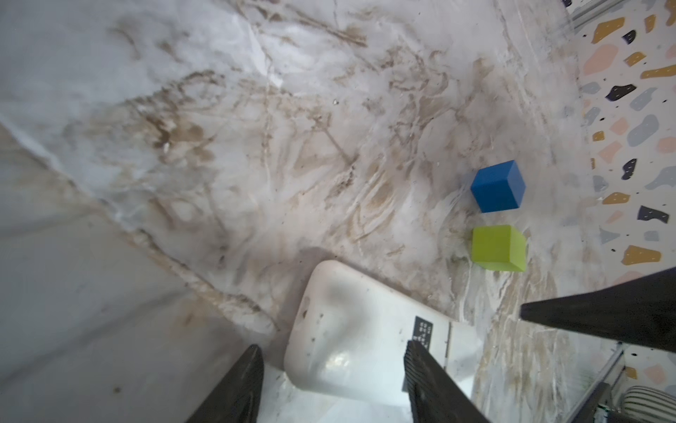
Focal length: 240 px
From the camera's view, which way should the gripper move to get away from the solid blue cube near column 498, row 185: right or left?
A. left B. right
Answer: A
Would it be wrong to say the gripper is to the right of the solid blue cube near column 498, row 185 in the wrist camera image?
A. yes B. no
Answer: A
